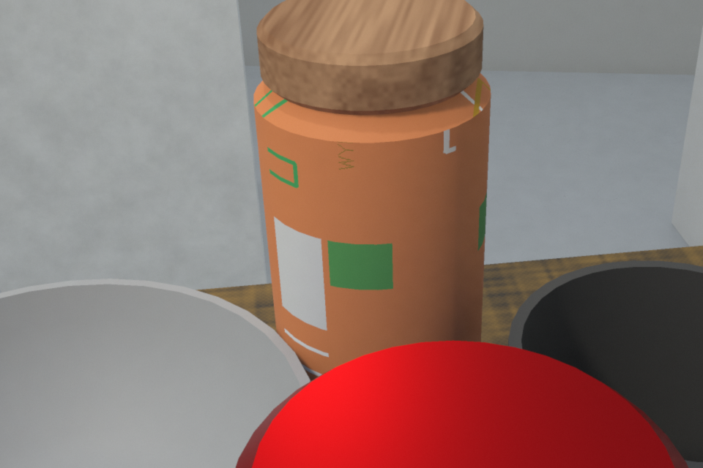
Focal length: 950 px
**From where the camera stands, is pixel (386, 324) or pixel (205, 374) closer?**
pixel (386, 324)

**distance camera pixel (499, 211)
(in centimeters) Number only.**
224.0

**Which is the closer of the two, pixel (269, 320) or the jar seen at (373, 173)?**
jar seen at (373, 173)

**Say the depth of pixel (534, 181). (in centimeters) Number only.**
235.8

